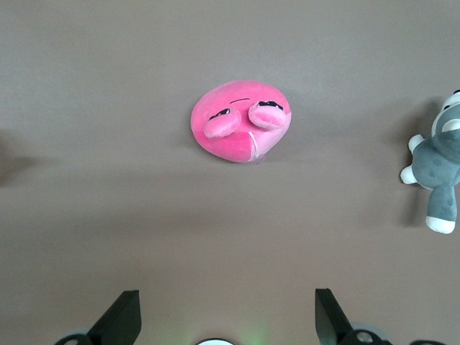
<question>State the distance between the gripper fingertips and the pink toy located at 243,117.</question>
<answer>roughly 35.0 centimetres</answer>
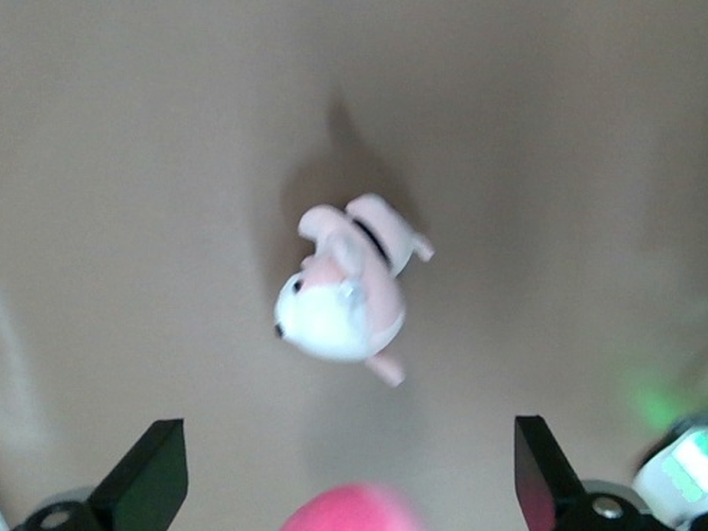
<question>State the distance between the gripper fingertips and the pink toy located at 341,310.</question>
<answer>roughly 30.9 centimetres</answer>
